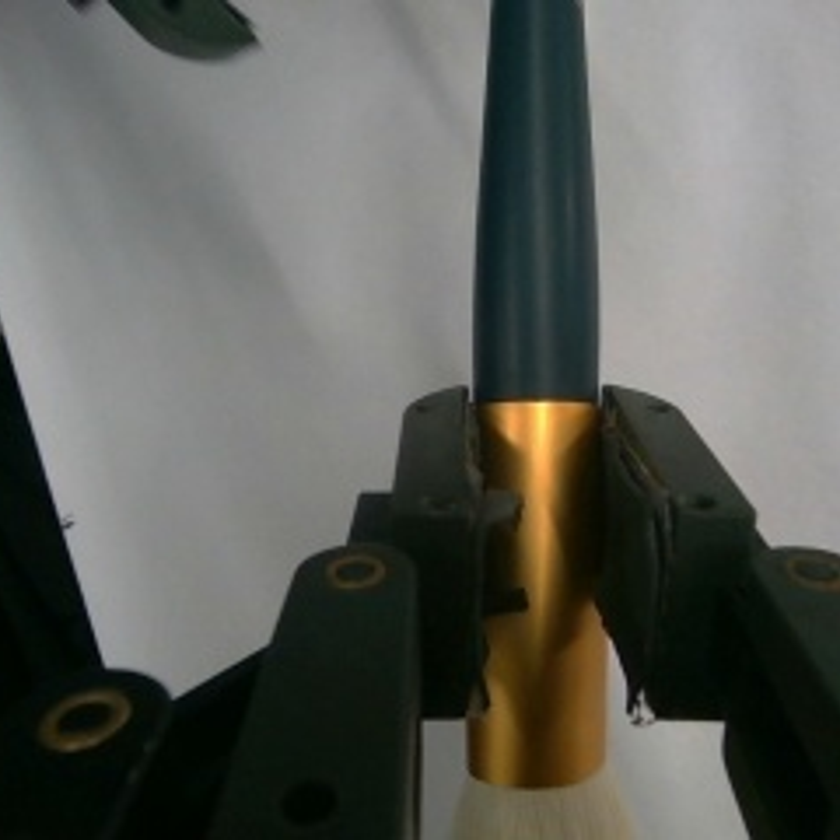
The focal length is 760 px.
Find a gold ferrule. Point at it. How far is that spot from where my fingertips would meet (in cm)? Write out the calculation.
Where the fingertips would meet: at (524, 463), depth ≈ 11.2 cm
Gold ferrule: at (540, 726), depth ≈ 9.1 cm
Ahead = object depth − fingertip depth = 9.1 − 11.2 = -2.1 cm
Right of the fingertips ≈ 0.0 cm
Down from the fingertips ≈ 3.0 cm
Distance = √(ahead² + right² + down²) = √((-2.1)² + 0.0² + 3.0²) = 3.7 cm
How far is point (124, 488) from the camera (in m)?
0.188
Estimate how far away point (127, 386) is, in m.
0.194
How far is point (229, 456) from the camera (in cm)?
18.5
